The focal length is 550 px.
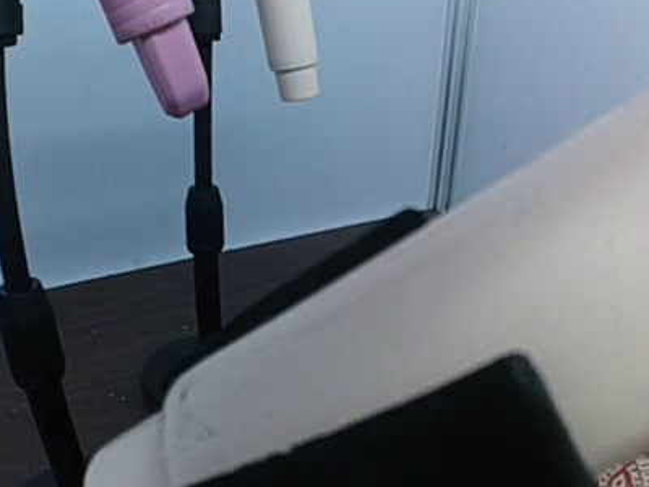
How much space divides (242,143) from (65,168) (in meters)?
0.214

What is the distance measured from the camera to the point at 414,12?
0.740m

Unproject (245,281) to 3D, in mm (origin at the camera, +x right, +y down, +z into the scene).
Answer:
(-82, 39, 563)

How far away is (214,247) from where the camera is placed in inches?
13.63

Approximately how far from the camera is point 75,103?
513mm

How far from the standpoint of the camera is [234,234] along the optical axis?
67.5 cm

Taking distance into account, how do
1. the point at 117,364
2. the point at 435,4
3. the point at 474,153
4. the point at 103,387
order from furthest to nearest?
the point at 474,153 > the point at 435,4 > the point at 117,364 > the point at 103,387

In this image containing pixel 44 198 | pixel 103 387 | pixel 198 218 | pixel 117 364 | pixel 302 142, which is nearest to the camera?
pixel 198 218

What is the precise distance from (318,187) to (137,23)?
0.560 meters

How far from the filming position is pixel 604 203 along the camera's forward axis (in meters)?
0.045

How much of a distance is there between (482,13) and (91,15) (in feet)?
1.847

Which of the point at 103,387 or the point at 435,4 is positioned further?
the point at 435,4

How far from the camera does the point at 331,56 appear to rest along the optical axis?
0.681 meters

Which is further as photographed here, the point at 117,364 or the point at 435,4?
the point at 435,4

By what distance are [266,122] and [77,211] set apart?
0.251m

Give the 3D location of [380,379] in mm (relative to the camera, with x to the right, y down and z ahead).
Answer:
(5, 13, 50)

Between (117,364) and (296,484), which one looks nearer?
(296,484)

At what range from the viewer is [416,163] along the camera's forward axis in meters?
0.831

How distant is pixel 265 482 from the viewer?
5.0 centimetres

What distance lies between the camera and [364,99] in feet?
2.414

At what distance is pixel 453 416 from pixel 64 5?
1.864 feet

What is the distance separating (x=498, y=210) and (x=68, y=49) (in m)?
0.554

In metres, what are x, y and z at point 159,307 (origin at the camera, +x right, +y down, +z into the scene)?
(-0.156, 0.060, 0.499)
